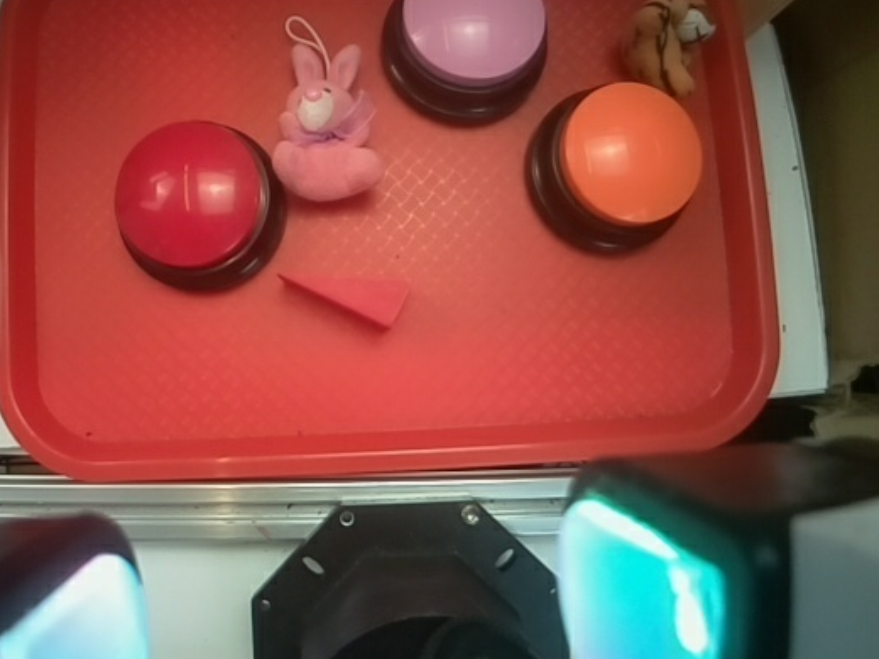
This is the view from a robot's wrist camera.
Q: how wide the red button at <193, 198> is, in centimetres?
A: Approximately 7.8 centimetres.
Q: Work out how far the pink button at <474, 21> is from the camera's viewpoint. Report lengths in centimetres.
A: Approximately 26.6 centimetres.
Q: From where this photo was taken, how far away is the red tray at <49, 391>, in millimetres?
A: Approximately 299 millimetres.
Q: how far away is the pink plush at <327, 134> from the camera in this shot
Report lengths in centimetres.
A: Approximately 27.3 centimetres.
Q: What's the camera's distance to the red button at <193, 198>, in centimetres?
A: Approximately 26.8 centimetres.
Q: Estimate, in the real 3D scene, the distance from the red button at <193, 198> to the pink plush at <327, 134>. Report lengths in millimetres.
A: Approximately 73 millimetres.
